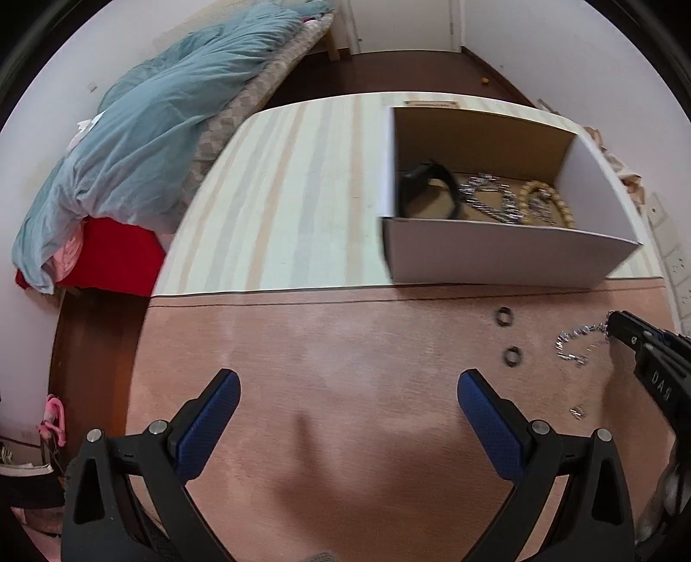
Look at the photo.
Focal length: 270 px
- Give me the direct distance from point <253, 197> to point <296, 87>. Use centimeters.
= 168.9
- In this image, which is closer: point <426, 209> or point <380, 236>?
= point <380, 236>
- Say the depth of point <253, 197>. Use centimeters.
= 25.2
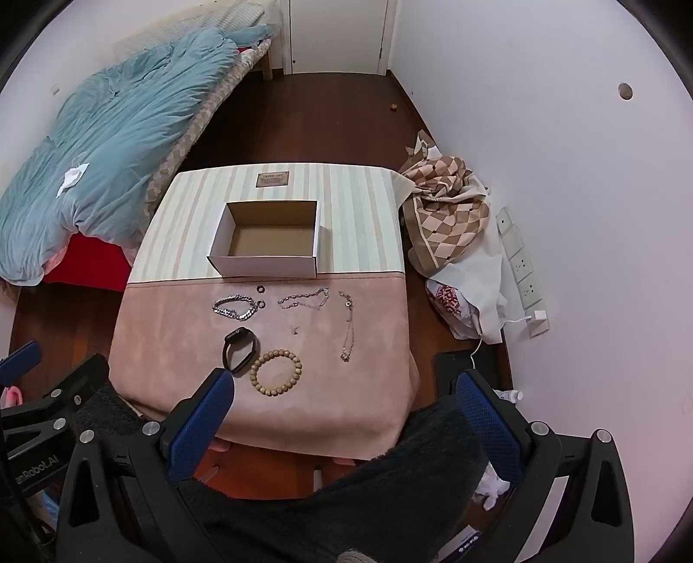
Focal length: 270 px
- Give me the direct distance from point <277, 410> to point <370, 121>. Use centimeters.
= 169.3
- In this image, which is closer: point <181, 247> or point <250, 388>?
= point <250, 388>
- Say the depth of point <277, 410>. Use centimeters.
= 37.1
